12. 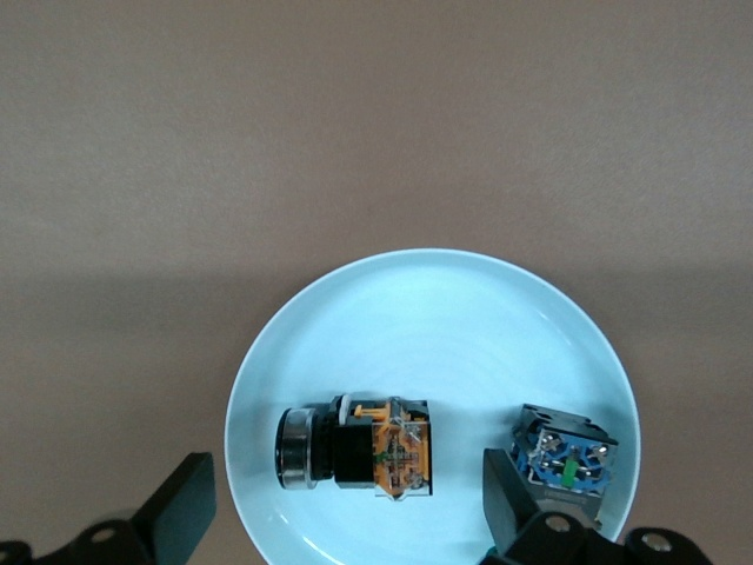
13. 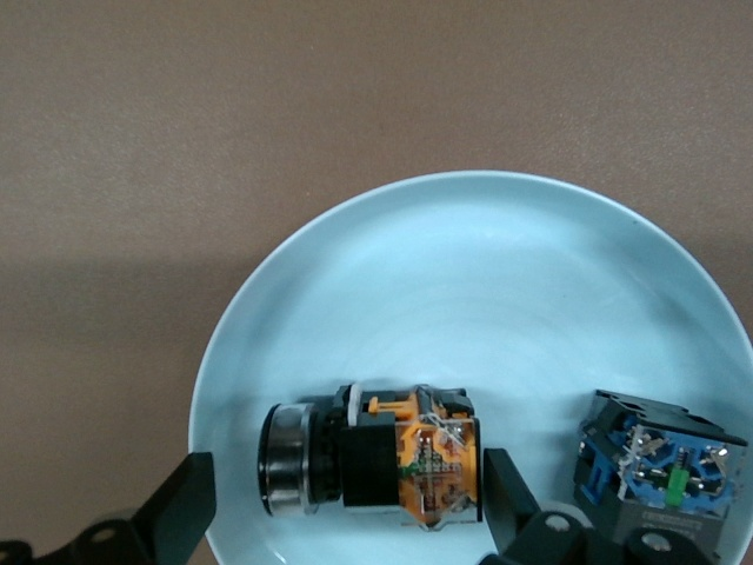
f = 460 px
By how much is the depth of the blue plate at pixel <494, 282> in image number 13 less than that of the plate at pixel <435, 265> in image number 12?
1.7 in
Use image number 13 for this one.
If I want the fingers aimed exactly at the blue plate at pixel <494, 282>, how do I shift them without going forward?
Right 1.9 in, up 2.5 in
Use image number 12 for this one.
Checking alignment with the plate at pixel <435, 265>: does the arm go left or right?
Right
